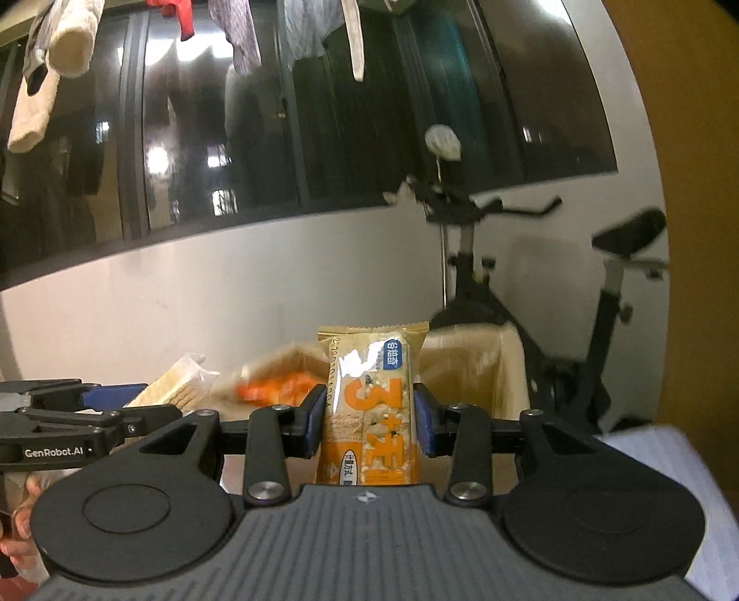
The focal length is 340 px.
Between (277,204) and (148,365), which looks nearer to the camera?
(148,365)

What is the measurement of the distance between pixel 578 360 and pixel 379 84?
154.2 centimetres

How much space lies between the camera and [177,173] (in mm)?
1119

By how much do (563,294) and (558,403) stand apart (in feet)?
1.37

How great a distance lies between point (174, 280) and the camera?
103.3 cm

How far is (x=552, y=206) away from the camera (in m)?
1.04

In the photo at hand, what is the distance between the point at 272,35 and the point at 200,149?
699 millimetres

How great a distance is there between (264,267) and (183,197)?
1.443ft

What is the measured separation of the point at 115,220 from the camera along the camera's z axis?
3.279ft

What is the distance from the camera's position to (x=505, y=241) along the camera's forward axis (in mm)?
1331

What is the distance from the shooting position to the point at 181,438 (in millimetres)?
74

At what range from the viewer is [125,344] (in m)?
0.95

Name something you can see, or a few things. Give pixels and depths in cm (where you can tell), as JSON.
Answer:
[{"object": "checked tablecloth", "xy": [661, 453]}, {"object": "orange-and-gold cereal bar", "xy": [370, 416], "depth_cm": 11.4}]

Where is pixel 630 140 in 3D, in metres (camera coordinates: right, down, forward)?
(0.841, -0.538, 0.763)

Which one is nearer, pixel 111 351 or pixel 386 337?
pixel 386 337

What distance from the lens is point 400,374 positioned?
0.12 m

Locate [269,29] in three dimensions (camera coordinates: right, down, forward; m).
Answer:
(-0.471, -1.338, 1.199)

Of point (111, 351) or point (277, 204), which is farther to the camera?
point (277, 204)
